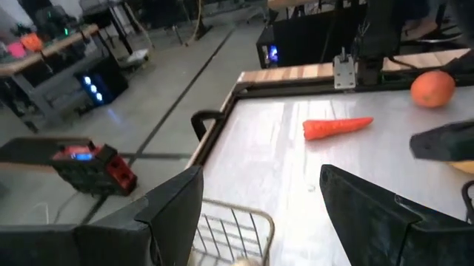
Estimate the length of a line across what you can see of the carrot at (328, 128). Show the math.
True size ≈ 12.6 cm
Endpoints: (304, 130), (364, 126)
Size in the image = √((364 − 304)² + (130 − 126)²) = 60 px
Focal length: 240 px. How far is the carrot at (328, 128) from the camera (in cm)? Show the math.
Depth = focal length × true size ÷ size in the image = 240 × 12.6 ÷ 60 = 50.4 cm
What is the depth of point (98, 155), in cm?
157.3
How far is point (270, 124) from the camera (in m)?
0.605
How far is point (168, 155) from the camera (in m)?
2.047
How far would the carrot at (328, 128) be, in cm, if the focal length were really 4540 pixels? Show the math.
Depth = focal length × true size ÷ size in the image = 4540 × 12.6 ÷ 60 = 953.4 cm
